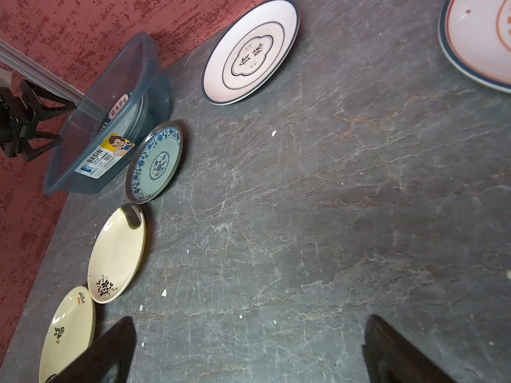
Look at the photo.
Sideways distance, fingertips to the cream plate seen at (116, 255)? Round it. Use a full sentence.
=> The TCP must translate sideways to align with the cream plate seen at (116, 255), by 22 centimeters to the left.
Sideways distance, fingertips to the round teal-patterned plate seen at (153, 165)? Round it. Use a full sentence.
=> Relative to the jaws, the side-to-side position of the round teal-patterned plate seen at (153, 165) is 17 centimeters to the left.
I'd like the distance from the camera to the round teal-patterned plate seen at (153, 165). Round it. Use a full sentence.
=> The camera sees the round teal-patterned plate seen at (153, 165) at a depth of 44 centimeters.
